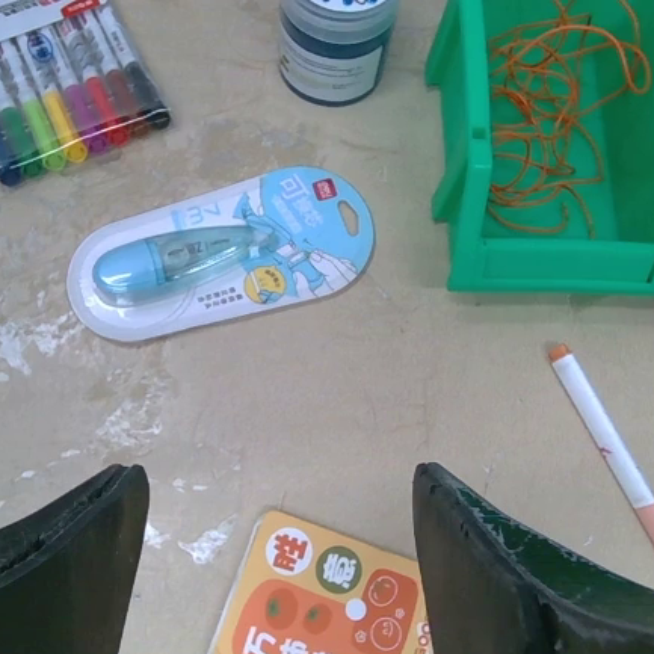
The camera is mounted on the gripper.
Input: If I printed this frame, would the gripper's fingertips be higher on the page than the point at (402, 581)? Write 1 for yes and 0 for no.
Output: 1.
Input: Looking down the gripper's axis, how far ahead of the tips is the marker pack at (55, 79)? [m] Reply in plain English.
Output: The marker pack at (55, 79) lies ahead of the gripper tips, along the gripper axis, by 0.286 meters.
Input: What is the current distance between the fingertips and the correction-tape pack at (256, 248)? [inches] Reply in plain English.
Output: The distance separating the correction-tape pack at (256, 248) from the fingertips is 8.7 inches.
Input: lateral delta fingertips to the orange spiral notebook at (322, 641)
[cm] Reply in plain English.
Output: Lining my fingers up with the orange spiral notebook at (322, 641) takes a sideways move of 1.3 centimeters to the right.
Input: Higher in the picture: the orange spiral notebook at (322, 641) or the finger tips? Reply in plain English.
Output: The finger tips are higher in the picture.
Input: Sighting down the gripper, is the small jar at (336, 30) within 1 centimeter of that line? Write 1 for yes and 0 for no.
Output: 0
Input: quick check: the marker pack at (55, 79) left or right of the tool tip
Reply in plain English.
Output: To reach the marker pack at (55, 79), the hand has to go left.
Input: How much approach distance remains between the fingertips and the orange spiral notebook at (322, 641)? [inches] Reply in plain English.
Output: Counting only the direction the gripper points, the orange spiral notebook at (322, 641) is ahead of the jaw tips by 1.1 inches.
